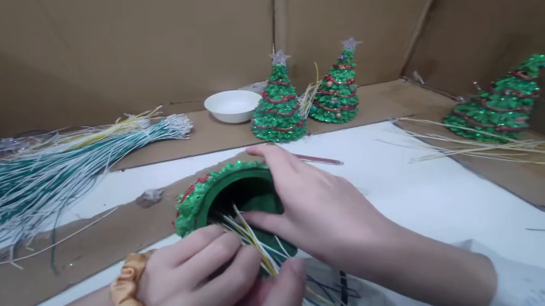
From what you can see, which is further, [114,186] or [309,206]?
[114,186]

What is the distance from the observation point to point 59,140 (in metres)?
0.43

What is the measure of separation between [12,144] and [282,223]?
22.36 inches

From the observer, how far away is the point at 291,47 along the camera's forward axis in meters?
0.46

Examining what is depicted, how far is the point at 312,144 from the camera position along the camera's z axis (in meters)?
0.44

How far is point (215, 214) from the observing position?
225mm

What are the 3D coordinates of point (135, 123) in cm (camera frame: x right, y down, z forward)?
(-26.5, -7.5, 44.3)

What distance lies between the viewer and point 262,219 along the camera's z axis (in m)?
0.21

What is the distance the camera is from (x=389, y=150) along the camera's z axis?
1.414ft

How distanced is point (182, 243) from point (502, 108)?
0.49 metres

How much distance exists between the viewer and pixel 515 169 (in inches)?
15.73

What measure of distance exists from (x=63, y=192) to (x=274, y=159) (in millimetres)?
349

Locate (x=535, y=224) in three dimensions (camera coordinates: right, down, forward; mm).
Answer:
(291, 100, 334)

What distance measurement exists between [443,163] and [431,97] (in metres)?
0.26

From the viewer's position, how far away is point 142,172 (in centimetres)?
38.9

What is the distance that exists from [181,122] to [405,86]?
540 millimetres

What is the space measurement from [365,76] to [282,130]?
0.35 metres

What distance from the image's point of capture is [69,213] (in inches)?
12.89

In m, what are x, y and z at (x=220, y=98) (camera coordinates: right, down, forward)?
(-0.107, -0.147, 0.483)
